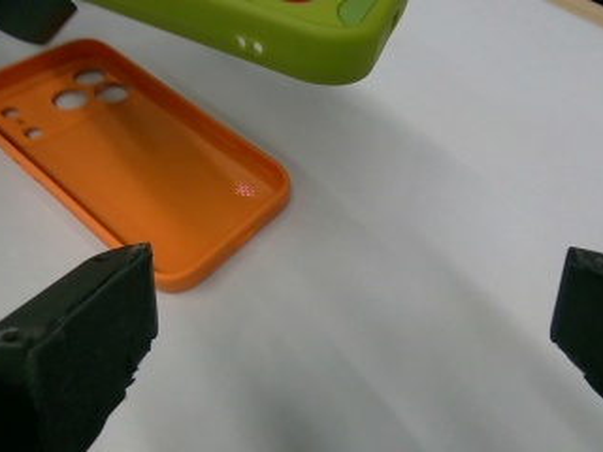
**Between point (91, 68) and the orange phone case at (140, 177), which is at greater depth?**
Looks like point (91, 68).

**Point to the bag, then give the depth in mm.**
The camera can't see the bag from here.

